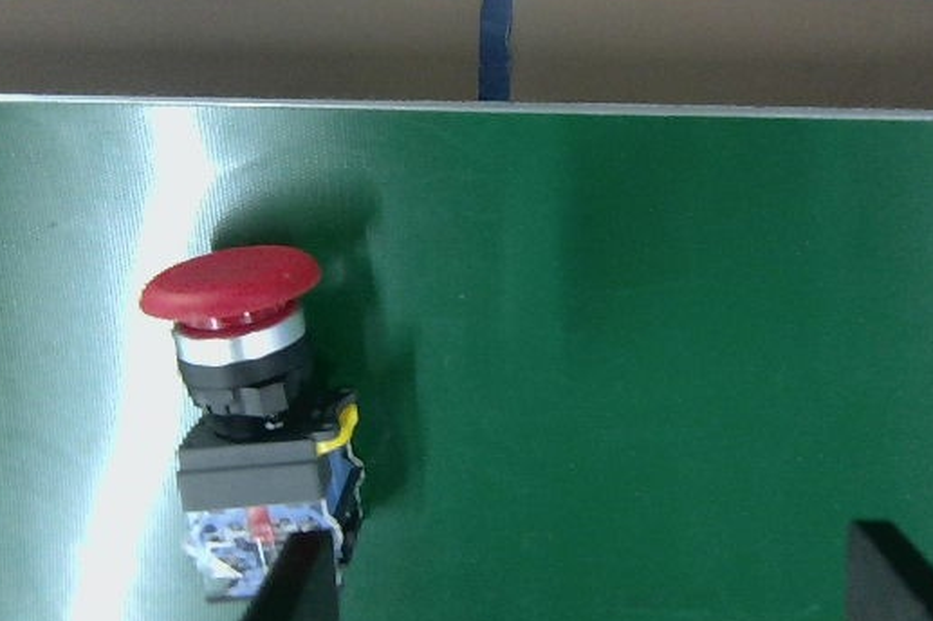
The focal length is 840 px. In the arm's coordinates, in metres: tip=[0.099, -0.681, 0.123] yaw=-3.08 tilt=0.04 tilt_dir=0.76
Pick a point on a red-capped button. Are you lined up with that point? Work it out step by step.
Red-capped button: at (240, 289)
Where the gripper would land: (577, 436)
Error right in the image: about -0.072 m
Error up in the image: about 0.046 m
Image right, in the arm's axes = (cos(yaw), sin(yaw)) = (cos(-3.08), sin(-3.08)) = (-0.998, -0.062)
Image up, in the arm's axes = (-sin(yaw), cos(yaw)) = (0.062, -0.998)
Move = error right * image right + error up * image up = -0.072 * (-0.998, -0.062) + 0.046 * (0.062, -0.998) = (0.075, -0.041) m
Target = tip + move = (0.099, -0.681) + (0.075, -0.041) = (0.174, -0.722) m
Length of the move = sqrt(0.075^2 + (-0.041)^2) = 0.085 m
Lined up (within 0.02 m)? 0.085 >= 0.02, so no
